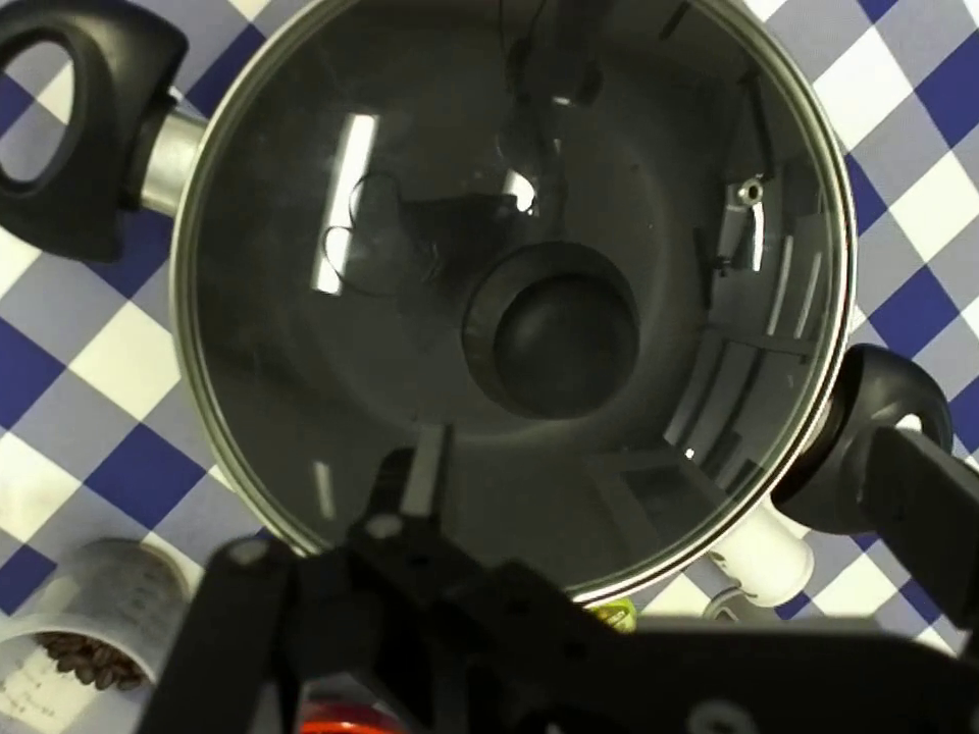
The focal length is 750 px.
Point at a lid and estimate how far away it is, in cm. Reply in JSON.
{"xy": [604, 299], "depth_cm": 23.0}
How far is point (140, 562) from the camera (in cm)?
36.6
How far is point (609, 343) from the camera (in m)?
0.230
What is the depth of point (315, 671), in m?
0.112
